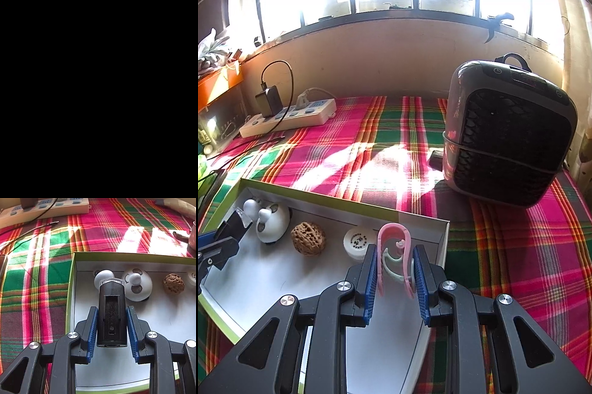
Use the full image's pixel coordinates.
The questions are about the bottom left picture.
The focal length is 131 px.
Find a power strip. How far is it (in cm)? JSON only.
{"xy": [42, 211], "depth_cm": 23.8}
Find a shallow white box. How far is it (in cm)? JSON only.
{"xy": [185, 319], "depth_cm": 14.9}
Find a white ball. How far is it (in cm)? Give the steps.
Position in the image: (104, 275)
Edges: (94, 284), (110, 271)
Size in pixels = sqrt((110 - 94)^2 + (284 - 271)^2) = 21 px
Actual size: about 2.4 cm
Distance = focal length * actual size / size in pixels = 131 * 2.4 / 21 = 15.0 cm
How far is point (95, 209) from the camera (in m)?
0.30
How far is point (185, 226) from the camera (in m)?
0.33
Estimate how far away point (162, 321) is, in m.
0.14
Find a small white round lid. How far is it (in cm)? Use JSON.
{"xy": [194, 278], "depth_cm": 17.0}
